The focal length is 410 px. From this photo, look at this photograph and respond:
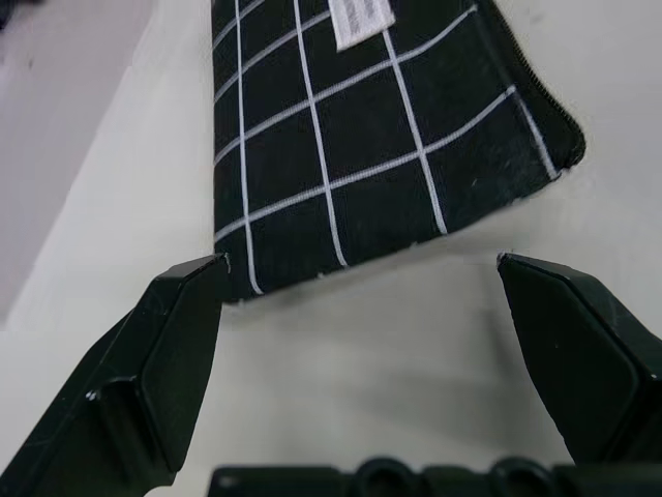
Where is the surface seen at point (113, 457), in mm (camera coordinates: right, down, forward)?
(-34, 32, 62)

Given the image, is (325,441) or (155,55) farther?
(155,55)

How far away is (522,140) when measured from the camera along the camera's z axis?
113 millimetres

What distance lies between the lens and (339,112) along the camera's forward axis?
0.155 m

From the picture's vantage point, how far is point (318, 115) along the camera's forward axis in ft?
0.525

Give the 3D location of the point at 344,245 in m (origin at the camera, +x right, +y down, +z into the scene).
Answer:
(0.004, 0.000, 0.138)

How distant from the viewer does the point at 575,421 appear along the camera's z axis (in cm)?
7.4

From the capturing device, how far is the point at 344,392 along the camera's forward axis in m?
0.130

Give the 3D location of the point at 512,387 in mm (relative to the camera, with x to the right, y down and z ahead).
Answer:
(46, 37, 105)

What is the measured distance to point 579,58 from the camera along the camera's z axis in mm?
127

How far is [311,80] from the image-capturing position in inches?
6.57

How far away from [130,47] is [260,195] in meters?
0.258

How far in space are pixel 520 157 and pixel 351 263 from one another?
61mm

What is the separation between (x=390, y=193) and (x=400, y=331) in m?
0.044

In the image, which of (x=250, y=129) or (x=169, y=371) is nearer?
(x=169, y=371)

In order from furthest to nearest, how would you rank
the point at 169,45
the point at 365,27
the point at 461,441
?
the point at 169,45 → the point at 365,27 → the point at 461,441

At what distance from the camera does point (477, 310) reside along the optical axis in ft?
0.384

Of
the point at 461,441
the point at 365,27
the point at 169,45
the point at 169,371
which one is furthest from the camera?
the point at 169,45

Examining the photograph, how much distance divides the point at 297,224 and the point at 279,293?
0.028m

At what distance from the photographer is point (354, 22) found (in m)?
0.163

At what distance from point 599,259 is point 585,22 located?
3.12 inches

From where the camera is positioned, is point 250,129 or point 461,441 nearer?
point 461,441

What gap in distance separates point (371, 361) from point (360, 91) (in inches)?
3.82
